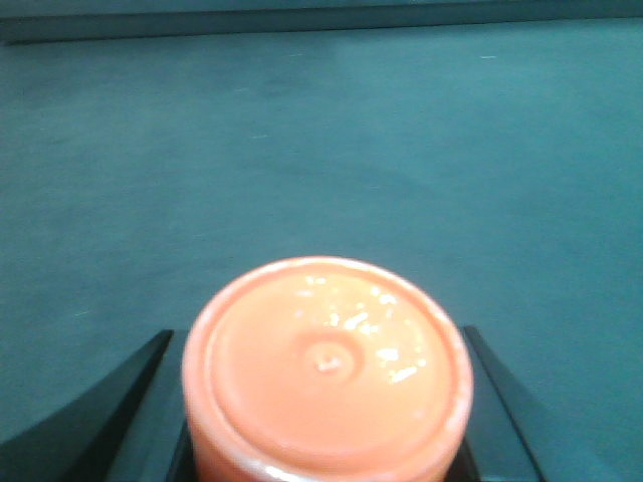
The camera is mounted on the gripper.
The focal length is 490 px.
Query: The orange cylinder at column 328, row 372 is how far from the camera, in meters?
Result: 0.083
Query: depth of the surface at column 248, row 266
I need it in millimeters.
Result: 497
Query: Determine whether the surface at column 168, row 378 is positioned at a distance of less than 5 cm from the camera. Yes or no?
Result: no
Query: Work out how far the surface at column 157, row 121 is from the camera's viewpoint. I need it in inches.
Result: 26.3
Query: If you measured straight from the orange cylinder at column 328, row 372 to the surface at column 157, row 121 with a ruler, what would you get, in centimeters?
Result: 64.0
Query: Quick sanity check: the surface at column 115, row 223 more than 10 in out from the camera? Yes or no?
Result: yes
